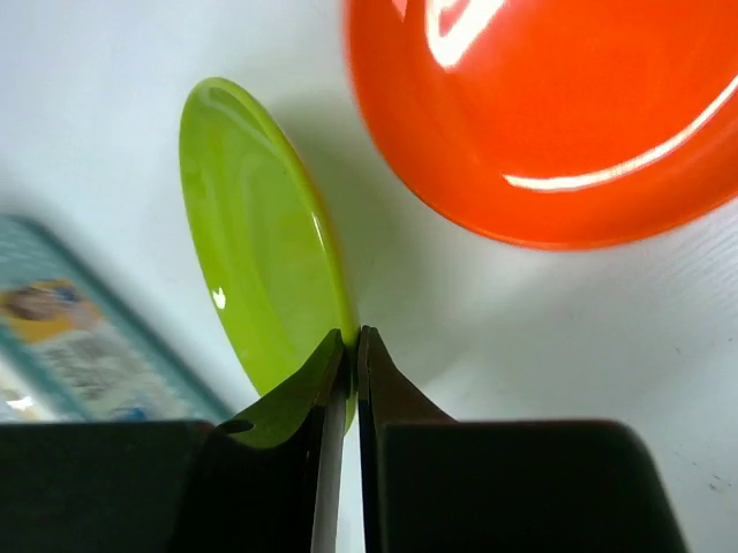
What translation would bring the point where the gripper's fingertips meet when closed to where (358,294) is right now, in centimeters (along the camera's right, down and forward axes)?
(-0.1, -1.2, 7.6)

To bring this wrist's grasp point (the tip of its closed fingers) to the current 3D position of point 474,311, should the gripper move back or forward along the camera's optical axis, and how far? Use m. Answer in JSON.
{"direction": "forward", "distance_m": 0.054}

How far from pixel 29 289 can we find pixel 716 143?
340 mm

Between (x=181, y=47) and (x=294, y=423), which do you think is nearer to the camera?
(x=294, y=423)

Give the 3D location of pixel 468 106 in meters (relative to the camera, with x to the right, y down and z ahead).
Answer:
(0.035, -0.062, 0.163)

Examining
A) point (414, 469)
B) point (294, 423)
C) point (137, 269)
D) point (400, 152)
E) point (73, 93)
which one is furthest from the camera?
point (137, 269)

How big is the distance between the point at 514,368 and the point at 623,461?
183 millimetres

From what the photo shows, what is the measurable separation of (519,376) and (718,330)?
0.254 ft

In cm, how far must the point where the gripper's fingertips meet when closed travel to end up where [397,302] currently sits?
7.2

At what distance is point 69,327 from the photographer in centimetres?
26.8

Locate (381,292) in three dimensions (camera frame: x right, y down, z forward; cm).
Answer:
(0.5, 0.6, 22.0)

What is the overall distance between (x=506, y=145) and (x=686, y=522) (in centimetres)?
18.4

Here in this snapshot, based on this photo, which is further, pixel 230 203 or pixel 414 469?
pixel 230 203

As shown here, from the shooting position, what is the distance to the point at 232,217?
0.711 ft

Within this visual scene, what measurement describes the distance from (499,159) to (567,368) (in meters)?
0.095

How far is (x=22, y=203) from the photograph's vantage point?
1.044ft

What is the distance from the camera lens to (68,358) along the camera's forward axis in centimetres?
25.2

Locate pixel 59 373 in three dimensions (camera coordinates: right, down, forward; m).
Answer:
(-0.166, 0.050, 0.240)

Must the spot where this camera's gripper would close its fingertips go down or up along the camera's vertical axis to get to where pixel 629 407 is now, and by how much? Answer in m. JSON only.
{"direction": "down", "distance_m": 0.035}

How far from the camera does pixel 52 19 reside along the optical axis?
24.2cm

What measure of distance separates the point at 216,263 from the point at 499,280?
139mm

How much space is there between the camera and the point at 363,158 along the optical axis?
0.197 meters

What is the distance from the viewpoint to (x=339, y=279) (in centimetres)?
13.5

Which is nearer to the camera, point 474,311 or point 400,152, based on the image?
point 400,152

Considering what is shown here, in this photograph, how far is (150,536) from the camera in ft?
0.094

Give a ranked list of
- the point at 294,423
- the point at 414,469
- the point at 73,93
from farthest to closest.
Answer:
the point at 73,93 > the point at 294,423 > the point at 414,469

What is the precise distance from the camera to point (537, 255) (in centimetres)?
18.2
